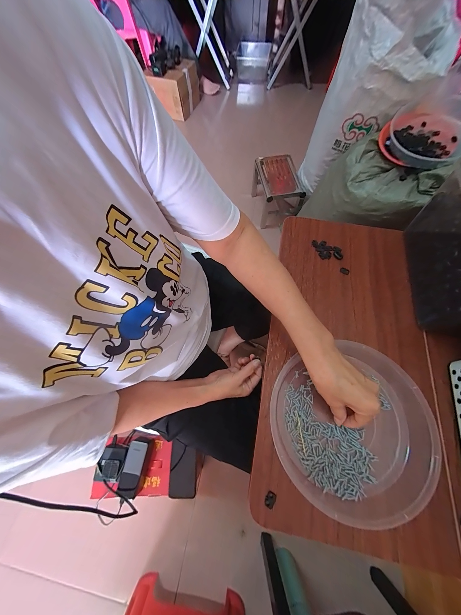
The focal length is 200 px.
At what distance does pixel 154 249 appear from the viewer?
23.6 cm

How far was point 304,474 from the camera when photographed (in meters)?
0.298

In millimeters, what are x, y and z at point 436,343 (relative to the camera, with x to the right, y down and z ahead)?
(377, 66, 365)

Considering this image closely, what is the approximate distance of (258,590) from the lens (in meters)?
0.624

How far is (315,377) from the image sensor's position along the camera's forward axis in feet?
0.890

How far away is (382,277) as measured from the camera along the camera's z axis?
430 millimetres

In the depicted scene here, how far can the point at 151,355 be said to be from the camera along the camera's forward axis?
11.10 inches

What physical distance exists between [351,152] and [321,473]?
2.730 ft

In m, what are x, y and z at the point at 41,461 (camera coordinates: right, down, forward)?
(-0.180, 0.147, 0.190)

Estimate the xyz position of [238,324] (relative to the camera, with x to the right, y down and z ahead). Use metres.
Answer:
(0.025, 0.050, 0.602)

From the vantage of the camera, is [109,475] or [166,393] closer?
[166,393]

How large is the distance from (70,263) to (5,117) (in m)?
0.088

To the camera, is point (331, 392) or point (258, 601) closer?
point (331, 392)

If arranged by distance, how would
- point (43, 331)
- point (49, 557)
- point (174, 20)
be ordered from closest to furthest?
point (43, 331) < point (49, 557) < point (174, 20)

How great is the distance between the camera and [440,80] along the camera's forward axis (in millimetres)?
567

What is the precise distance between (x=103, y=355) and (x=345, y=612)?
1.056 metres

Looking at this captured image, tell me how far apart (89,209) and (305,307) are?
0.874 feet

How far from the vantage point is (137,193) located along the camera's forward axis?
7.81 inches

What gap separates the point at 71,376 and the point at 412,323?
1.836ft

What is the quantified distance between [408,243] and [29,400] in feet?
2.271

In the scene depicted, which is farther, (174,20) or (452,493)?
(174,20)

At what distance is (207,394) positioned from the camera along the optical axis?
0.396 metres

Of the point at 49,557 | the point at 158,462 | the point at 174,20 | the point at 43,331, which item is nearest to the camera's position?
the point at 43,331
